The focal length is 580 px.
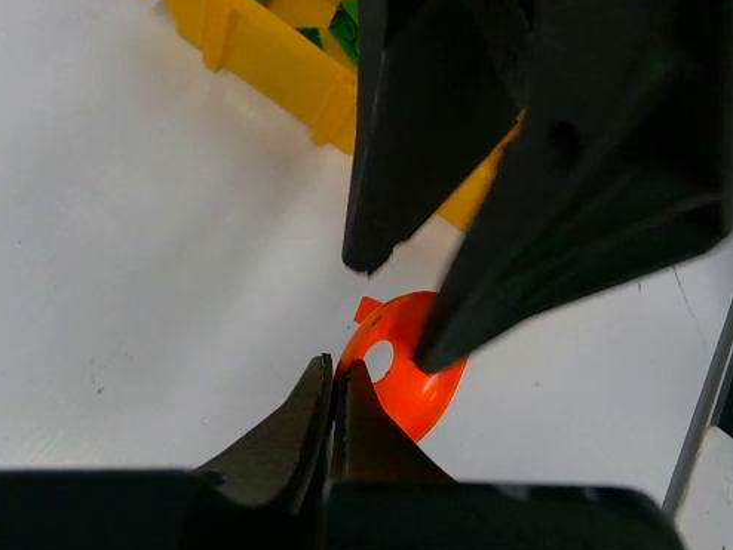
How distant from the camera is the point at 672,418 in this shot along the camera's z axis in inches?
17.98

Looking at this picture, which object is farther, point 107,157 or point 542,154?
point 107,157

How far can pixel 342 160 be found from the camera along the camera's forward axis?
0.417 m

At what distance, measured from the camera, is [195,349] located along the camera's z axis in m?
0.349

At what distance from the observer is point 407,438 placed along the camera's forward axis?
3.60 inches

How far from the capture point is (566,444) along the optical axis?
417 mm

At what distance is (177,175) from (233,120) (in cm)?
5.7

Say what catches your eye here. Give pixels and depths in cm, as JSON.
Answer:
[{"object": "orange round dish lego", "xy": [405, 381], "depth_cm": 15.7}]

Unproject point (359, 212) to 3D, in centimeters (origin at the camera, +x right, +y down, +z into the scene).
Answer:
(-0.2, -1.6, 15.3)

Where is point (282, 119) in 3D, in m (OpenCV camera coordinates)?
(-0.059, -0.109, 0.411)

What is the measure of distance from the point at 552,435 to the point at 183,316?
27.0 centimetres

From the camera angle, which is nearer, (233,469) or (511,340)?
(233,469)

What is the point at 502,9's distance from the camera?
0.430 feet

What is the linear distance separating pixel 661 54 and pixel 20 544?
9.0 centimetres

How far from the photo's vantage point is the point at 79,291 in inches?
13.21

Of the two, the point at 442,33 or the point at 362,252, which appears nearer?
the point at 442,33

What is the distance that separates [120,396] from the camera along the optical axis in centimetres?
32.7

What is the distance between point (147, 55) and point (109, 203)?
4.28 inches
